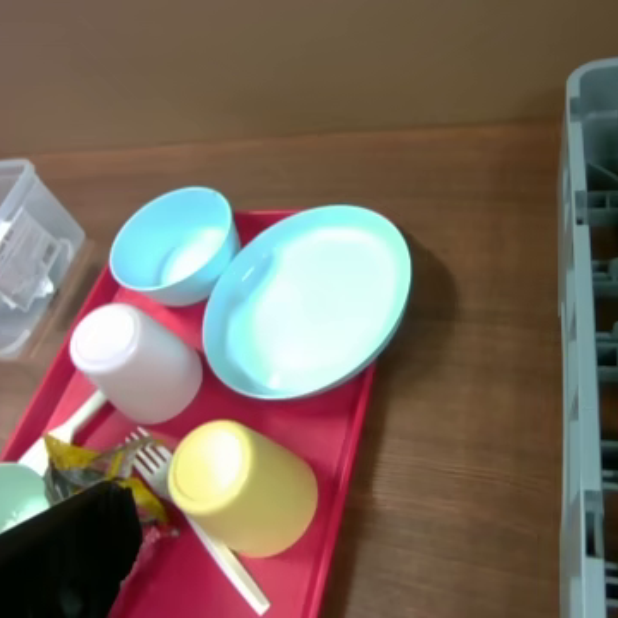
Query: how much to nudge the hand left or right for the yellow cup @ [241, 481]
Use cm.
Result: left by 9 cm
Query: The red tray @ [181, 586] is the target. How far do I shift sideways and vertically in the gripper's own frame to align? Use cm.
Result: left by 14 cm, down by 25 cm
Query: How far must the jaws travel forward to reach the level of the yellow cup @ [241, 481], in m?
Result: about 0.17 m
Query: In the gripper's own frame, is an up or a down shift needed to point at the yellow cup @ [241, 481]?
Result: down
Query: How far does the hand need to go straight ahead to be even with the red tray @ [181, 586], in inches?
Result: about 7 in
